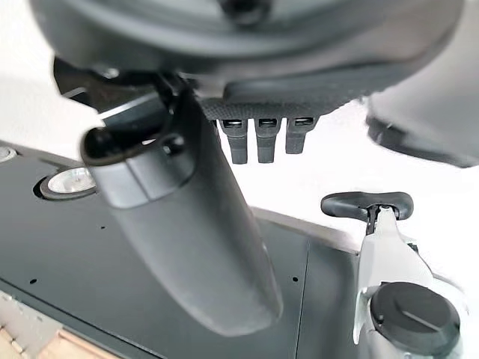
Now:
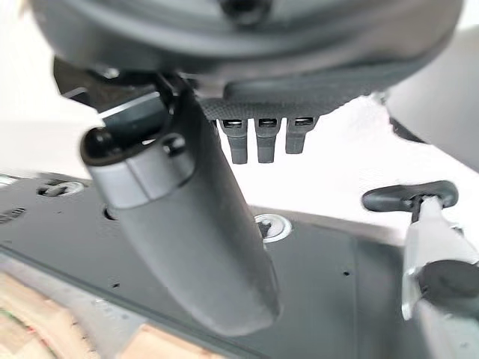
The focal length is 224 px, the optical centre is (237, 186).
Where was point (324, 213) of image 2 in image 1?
[283, 212]
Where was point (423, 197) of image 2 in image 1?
[380, 207]
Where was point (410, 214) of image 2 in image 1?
[365, 223]
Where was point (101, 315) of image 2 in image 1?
[14, 313]
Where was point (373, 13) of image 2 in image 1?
on the gripper
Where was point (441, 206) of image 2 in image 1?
[396, 219]
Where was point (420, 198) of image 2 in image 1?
[377, 208]
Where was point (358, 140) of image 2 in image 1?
[325, 141]
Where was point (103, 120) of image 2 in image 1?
on the gripper
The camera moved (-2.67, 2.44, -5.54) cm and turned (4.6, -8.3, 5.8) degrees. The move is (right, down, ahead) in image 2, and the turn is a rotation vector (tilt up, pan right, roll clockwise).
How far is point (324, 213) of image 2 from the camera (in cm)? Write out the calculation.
Match in image 1: (283, 212)
Lens distortion: small
With the camera's turn undone = (283, 212) rotated by (-4.6, 8.3, -5.8) degrees = (322, 225)
Parallax in y = 225 − 213 = 12 px
Pixels from centre = 225 − 186 = 39 px
Depth = (focal length × move down − pixels from centre × move ahead) / parallax = (224 × 2.44 − 39 × (-5.54)) / 12 = (546.56 − (-216.06)) / 12 = 762.62 / 12 = 63.6 cm
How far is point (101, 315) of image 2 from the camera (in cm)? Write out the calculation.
Match in image 1: (14, 313)
Lens distortion: too large to triangulate
Estimated depth ≈ 50.5 cm
